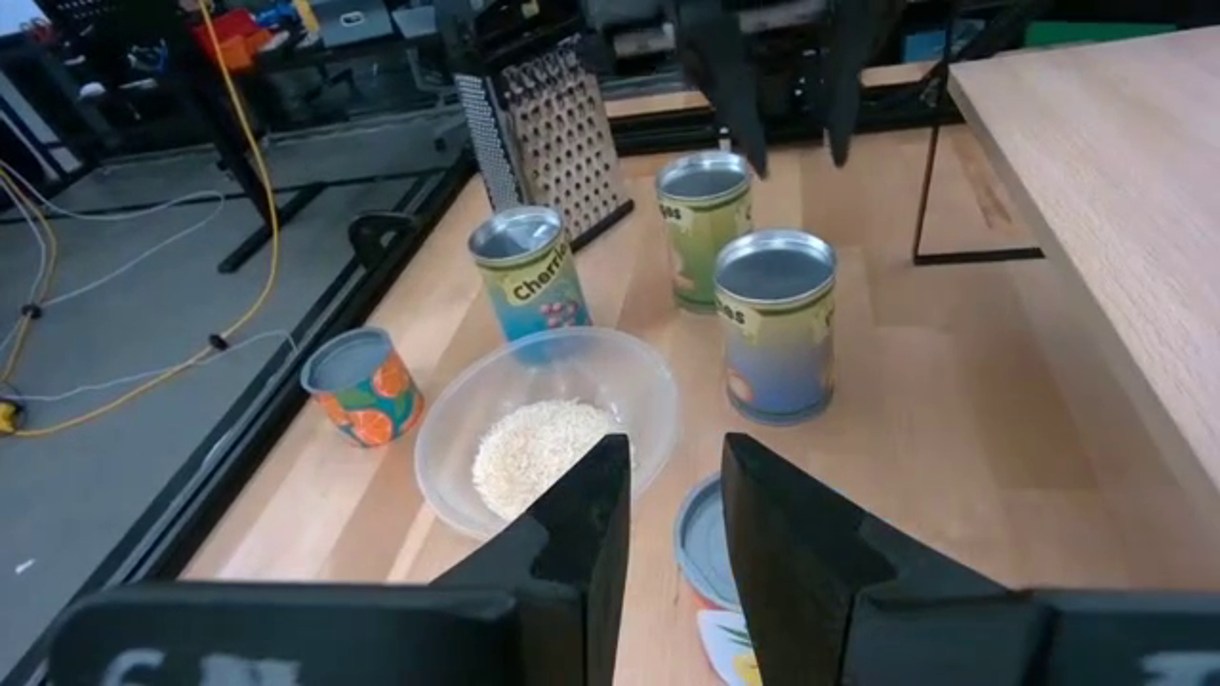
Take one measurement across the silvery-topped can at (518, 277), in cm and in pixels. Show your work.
True size ≈ 6.3 cm
Opposite edges: (486, 289), (572, 258)
Size in the image = √((572 − 486)² + (289 − 258)²) = 91 px
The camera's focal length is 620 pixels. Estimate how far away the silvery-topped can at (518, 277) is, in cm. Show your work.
Distance = focal length × true size ÷ size in the image = 620 × 6.3 ÷ 91 = 42.9 cm
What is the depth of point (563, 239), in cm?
42.5
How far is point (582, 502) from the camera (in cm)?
7.7
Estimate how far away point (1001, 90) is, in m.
0.332
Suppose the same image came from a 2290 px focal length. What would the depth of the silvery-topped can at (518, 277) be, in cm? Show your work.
Distance = focal length × true size ÷ size in the image = 2290 × 6.3 ÷ 91 = 158.5 cm
